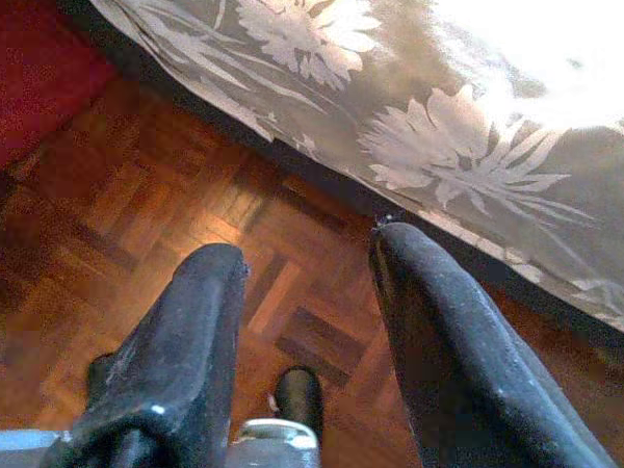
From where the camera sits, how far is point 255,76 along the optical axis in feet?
1.26

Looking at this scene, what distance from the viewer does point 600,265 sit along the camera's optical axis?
35.7cm

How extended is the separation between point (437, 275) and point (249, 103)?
0.42m

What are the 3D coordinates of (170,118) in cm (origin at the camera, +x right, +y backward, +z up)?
(-24.5, -70.6, 19.8)

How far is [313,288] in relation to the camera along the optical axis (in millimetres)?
687

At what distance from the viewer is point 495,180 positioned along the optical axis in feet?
1.07

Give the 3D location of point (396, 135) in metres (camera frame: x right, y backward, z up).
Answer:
(0.068, -0.337, 0.079)

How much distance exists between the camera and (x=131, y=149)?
0.70m

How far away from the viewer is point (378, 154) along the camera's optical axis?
0.39m

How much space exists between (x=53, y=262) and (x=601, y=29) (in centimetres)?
77.2

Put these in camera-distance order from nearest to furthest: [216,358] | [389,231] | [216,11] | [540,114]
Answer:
[216,358] < [389,231] < [540,114] < [216,11]

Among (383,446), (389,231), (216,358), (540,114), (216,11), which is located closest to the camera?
(216,358)

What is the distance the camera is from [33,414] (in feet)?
2.20

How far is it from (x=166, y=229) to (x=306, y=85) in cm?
43.6

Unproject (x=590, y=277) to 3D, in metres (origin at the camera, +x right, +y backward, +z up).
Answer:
(0.253, -0.384, -0.039)

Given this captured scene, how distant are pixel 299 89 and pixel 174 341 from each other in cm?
33.2

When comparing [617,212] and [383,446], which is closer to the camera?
[617,212]

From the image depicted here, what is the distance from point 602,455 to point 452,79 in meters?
0.25

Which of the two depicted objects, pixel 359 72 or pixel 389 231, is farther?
pixel 359 72

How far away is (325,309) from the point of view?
2.249 ft

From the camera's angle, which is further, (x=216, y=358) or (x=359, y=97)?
(x=359, y=97)

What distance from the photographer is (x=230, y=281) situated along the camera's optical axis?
7.9cm

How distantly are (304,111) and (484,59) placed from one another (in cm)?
18.1
